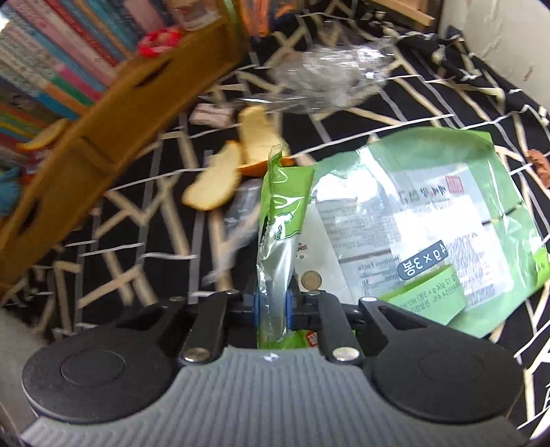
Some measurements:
Identify whichever of point 53,254 and point 395,159 lies farther from the camera. Answer: Between point 53,254 and point 395,159, the one lying at greater depth is point 53,254.
How far does point 96,268 lie from the point of view of this shot? [millimetres] No need to be exact. Answer: The distance between the lens and point 96,268 is 221 millimeters.
How far from the camera would you say point 164,150 is? [millimetres] No need to be exact. Answer: The distance from the camera to point 164,150 is 255 millimeters.
How far away does point 395,250 sit from the point where this was shot? [millimetres] No need to be exact. Answer: The distance from the camera to point 395,250 is 176 millimeters.
What is the depth value of point 143,304? [millimetres] No need to be exact. Answer: The z-distance from the camera to point 143,304 is 198 millimeters.
Please tell me the depth of point 117,98 as seen from the camera. [millimetres] No need to be exact. Answer: The z-distance from the camera to point 117,98 is 215 millimeters.
